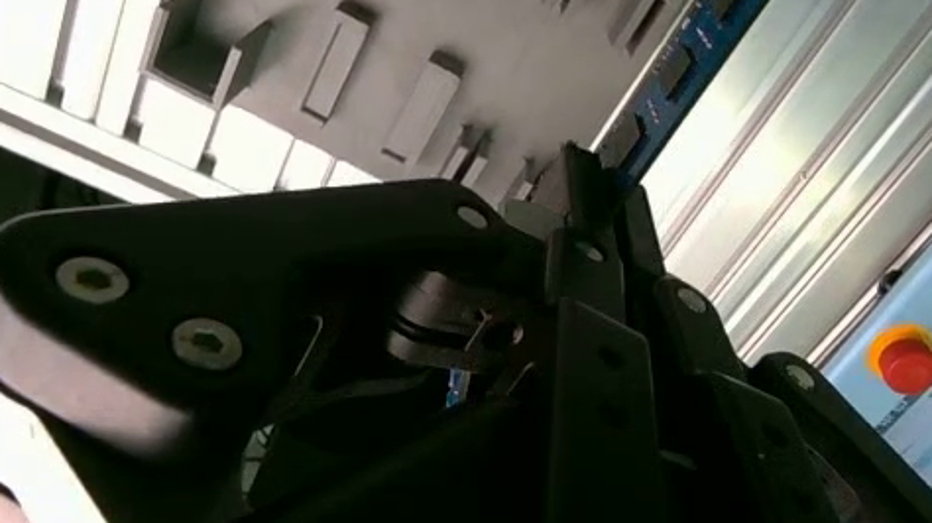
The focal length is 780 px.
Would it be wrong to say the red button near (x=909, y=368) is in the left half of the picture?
yes
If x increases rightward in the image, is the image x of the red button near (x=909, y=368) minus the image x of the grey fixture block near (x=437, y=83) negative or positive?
positive
